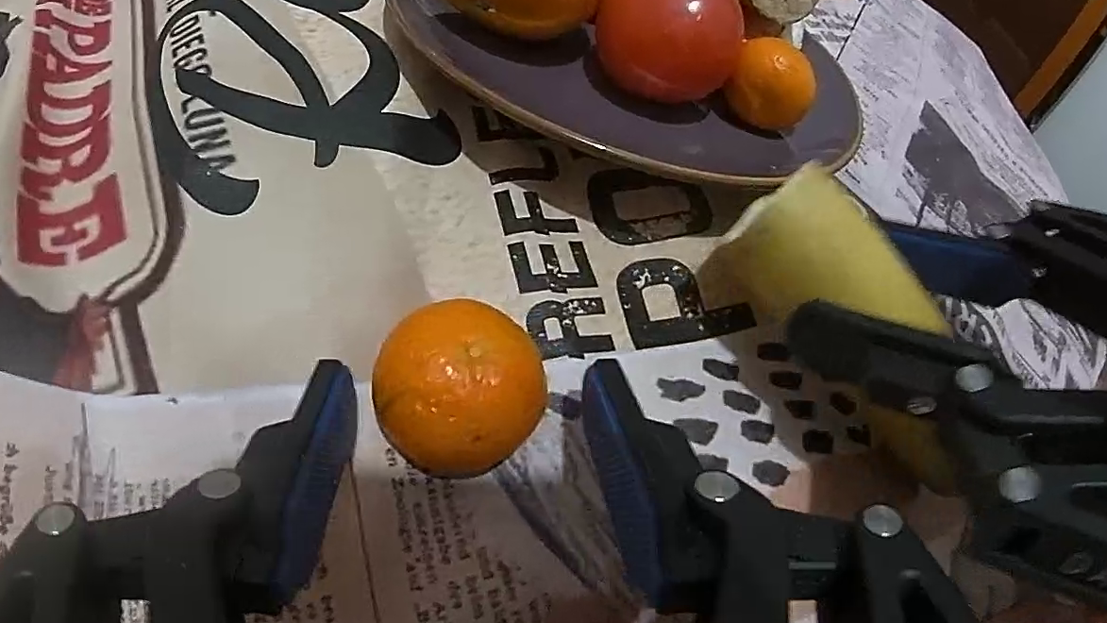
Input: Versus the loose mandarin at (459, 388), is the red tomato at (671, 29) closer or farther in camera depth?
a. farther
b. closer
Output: a. farther
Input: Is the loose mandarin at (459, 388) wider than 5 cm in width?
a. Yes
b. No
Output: b. No
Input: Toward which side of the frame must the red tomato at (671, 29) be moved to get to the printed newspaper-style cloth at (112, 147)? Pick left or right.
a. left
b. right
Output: a. left
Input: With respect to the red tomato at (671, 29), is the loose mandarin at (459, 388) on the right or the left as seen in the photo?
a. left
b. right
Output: a. left
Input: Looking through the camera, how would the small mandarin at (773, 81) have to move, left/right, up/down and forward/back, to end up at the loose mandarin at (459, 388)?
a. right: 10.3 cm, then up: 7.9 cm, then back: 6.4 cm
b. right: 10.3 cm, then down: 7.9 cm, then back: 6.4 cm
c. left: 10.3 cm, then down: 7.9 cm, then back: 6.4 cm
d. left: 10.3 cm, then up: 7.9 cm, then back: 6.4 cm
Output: c. left: 10.3 cm, then down: 7.9 cm, then back: 6.4 cm
